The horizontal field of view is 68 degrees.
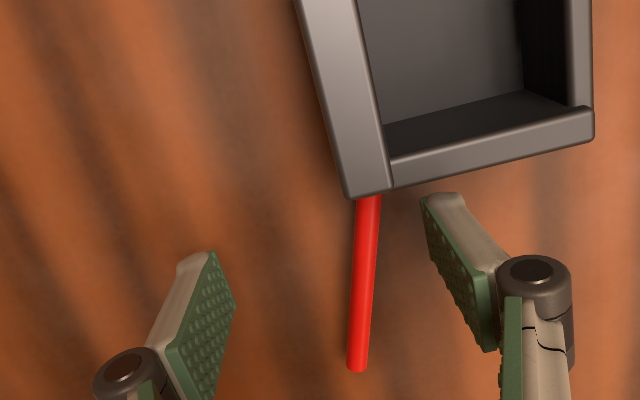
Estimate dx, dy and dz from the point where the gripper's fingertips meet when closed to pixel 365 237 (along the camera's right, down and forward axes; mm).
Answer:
(15, -9, 15)

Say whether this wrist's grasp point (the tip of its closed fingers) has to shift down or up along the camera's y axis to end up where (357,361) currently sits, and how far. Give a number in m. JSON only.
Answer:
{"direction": "down", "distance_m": 0.044}

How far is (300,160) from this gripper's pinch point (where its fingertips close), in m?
0.039

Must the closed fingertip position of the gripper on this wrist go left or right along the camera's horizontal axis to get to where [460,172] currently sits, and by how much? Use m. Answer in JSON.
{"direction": "right", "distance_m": 0.036}

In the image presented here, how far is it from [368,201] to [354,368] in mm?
76

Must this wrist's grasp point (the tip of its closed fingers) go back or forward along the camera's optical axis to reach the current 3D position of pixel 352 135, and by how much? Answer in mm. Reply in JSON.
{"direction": "back", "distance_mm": 39}

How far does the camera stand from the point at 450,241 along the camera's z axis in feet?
0.424

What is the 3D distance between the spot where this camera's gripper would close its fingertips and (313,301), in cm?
4.1

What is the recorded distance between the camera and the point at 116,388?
0.108m

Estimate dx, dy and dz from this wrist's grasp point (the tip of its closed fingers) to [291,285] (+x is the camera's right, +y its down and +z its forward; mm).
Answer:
(-13, 12, 33)

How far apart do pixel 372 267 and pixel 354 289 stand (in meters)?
0.012

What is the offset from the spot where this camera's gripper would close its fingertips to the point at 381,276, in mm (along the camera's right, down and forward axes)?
(23, 8, 33)

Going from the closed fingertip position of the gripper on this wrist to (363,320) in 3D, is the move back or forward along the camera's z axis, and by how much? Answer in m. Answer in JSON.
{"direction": "forward", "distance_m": 0.030}

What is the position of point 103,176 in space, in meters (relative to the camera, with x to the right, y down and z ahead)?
(-0.077, -0.008, 0.168)

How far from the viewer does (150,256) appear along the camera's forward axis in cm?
18.2

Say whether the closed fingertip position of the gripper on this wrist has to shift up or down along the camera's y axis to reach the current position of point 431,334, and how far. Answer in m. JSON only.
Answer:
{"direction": "down", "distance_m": 0.035}

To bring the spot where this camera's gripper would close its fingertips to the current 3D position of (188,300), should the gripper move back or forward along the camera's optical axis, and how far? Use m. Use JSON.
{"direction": "back", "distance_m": 0.021}

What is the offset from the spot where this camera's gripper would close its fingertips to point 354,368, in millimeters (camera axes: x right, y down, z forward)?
(13, 48, 40)

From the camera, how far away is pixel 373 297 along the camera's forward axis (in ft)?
0.634
